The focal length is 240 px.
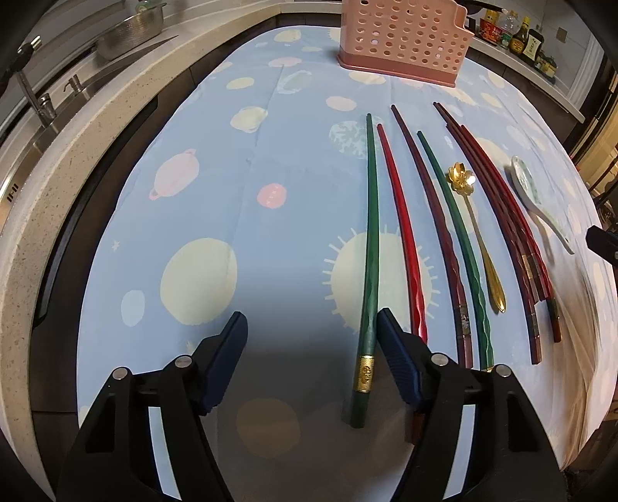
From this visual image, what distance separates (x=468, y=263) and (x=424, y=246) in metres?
0.035

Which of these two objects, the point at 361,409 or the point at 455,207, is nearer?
the point at 361,409

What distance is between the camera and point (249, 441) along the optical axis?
0.300 ft

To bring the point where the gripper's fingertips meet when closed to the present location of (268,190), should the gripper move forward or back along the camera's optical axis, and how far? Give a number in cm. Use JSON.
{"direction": "forward", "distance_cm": 2.3}

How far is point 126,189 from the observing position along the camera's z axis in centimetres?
16.2

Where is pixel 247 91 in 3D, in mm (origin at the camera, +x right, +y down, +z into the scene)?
(-68, -173, 211)

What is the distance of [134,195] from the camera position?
15.6 centimetres

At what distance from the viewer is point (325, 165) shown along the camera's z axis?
6.41 inches

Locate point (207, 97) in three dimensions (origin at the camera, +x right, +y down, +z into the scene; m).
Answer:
(-0.117, -0.176, 0.213)

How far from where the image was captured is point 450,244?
134 mm

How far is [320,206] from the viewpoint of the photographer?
0.488 feet

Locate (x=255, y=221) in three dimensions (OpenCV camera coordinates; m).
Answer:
(-0.033, -0.018, 0.144)

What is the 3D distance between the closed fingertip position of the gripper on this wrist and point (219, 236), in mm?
71

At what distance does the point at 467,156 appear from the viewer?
0.574 feet

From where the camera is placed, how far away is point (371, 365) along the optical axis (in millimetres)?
106

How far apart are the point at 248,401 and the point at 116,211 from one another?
18.2cm

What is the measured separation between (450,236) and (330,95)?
18.0cm

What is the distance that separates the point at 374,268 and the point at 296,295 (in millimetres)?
46

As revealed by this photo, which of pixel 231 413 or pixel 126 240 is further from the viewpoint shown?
pixel 126 240

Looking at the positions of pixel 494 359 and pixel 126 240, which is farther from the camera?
pixel 126 240

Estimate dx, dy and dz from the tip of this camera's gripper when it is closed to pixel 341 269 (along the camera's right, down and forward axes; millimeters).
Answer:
(18, -24, 1)

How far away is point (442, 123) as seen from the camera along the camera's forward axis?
0.197m

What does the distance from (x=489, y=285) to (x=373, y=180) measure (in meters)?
0.110

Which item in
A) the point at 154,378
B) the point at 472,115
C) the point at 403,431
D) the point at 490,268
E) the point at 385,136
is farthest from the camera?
the point at 472,115

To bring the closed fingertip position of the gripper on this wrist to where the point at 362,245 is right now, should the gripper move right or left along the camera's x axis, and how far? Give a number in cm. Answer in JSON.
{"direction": "right", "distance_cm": 3.2}

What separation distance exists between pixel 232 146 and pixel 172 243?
0.299ft

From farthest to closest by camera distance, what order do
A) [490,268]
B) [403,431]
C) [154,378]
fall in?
[490,268] → [403,431] → [154,378]
